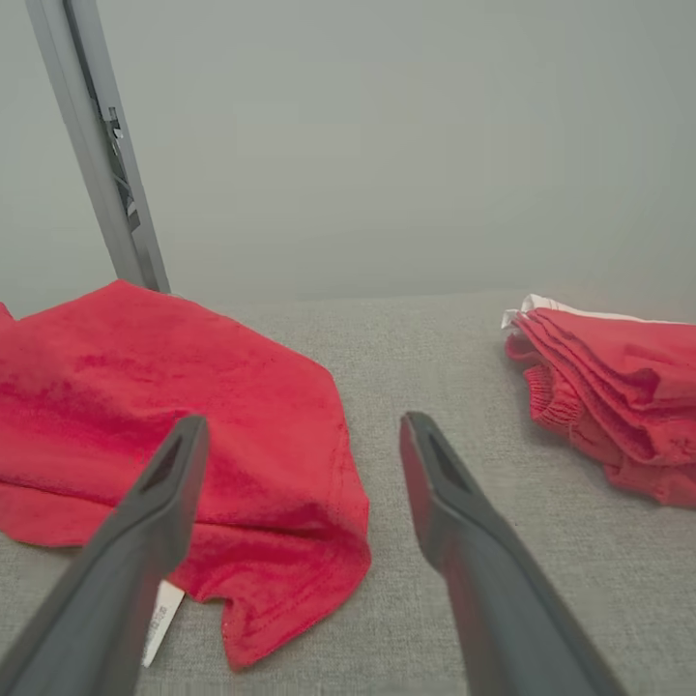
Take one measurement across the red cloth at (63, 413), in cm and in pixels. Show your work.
True size ~ 15.0 cm
Edge pixels: (8, 535), (124, 282)
Size in pixels = sqrt((124 - 8)**2 + (535 - 282)**2) = 278 px
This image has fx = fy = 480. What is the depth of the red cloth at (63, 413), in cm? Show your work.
Depth = focal length * true size / size in pixels = 480 * 15.0 / 278 = 25.9 cm
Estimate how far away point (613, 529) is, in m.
0.21
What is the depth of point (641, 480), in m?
0.21
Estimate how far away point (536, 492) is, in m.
0.23
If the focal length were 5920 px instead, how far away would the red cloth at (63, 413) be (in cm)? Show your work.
Depth = focal length * true size / size in pixels = 5920 * 15.0 / 278 = 319.4 cm
